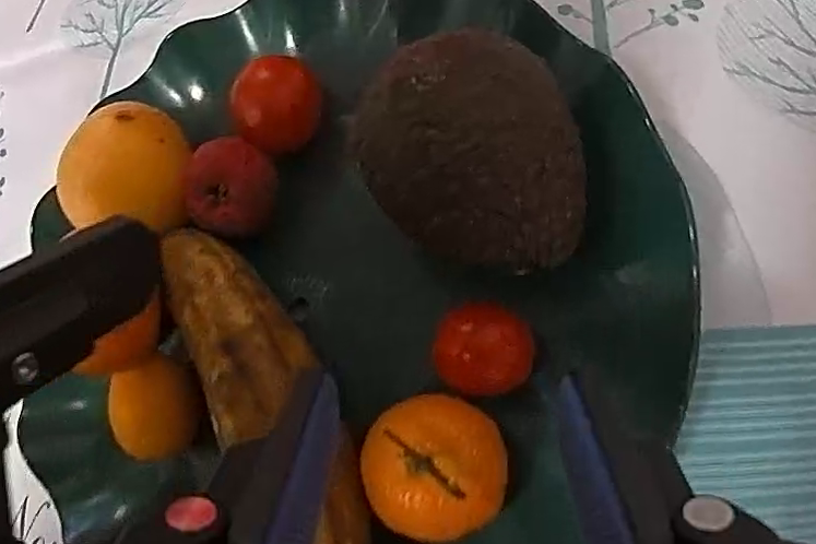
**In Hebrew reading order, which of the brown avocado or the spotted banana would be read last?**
the spotted banana

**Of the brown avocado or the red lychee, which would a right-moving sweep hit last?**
the brown avocado

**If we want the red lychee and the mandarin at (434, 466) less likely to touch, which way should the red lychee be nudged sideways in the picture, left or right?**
left

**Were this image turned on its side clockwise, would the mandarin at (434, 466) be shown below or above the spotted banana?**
below

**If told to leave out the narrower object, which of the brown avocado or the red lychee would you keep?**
the brown avocado

